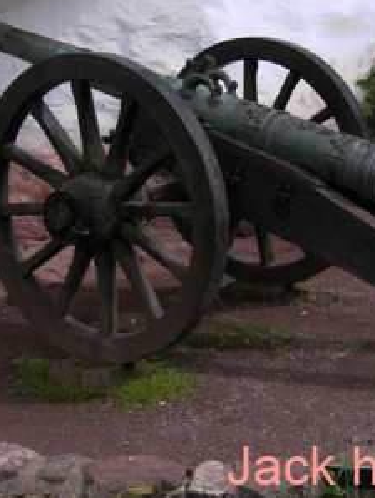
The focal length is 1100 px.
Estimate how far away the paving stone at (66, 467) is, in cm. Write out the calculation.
Edge pixels: (40, 471), (86, 468)
Real size ≈ 11.5 cm
Size in pixels = √((86 − 40)² + (471 − 468)²) = 46 px
Depth = focal length × real size ÷ size in pixels = 1100 × 11.5 ÷ 46 = 275.0 cm
